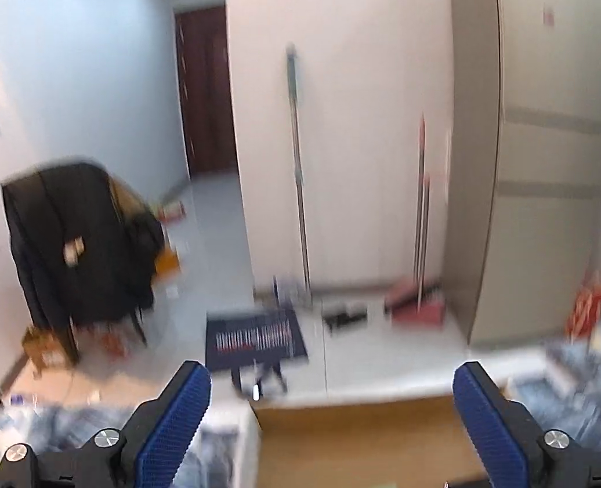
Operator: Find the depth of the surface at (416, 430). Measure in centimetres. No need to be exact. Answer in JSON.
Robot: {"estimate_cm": 28}
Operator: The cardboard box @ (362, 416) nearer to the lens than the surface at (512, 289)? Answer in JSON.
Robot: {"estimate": true}
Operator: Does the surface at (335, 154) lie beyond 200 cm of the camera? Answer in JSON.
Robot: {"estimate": false}
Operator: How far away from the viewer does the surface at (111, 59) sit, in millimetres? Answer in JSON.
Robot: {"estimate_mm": 2346}
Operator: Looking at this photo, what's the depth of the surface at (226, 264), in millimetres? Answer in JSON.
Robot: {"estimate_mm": 2189}
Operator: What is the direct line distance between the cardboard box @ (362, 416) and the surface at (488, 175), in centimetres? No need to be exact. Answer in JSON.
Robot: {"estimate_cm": 106}
